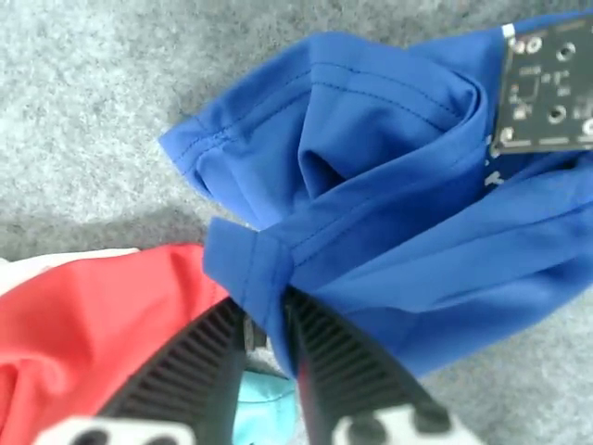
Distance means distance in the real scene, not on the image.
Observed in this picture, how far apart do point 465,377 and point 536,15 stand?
0.567 ft

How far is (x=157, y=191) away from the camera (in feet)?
0.624

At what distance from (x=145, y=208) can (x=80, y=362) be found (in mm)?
70

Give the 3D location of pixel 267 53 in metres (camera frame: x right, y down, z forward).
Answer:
(-0.011, -0.069, 0.169)

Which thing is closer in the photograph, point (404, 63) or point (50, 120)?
point (404, 63)

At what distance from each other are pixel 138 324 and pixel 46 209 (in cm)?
7.2

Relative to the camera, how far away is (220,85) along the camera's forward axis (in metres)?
0.174

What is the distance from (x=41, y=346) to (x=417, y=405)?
147mm

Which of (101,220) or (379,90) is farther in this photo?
(101,220)

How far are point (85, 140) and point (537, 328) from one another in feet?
0.766

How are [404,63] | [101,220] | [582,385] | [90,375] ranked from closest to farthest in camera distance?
[404,63]
[90,375]
[101,220]
[582,385]

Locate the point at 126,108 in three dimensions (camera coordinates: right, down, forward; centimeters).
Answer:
(-7.2, -4.9, 17.8)

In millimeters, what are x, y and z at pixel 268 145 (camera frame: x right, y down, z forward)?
(-11, -32, 169)

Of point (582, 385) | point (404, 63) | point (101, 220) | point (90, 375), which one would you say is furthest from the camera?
point (582, 385)

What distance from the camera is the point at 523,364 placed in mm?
218

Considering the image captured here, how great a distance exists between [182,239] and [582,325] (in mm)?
203

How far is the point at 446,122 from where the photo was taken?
152 mm

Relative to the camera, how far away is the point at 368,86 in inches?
6.01

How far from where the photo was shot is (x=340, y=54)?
0.501ft

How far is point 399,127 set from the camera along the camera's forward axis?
0.511 ft

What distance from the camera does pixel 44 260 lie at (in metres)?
0.189

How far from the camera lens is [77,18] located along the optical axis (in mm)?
166

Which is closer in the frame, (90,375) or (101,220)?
(90,375)
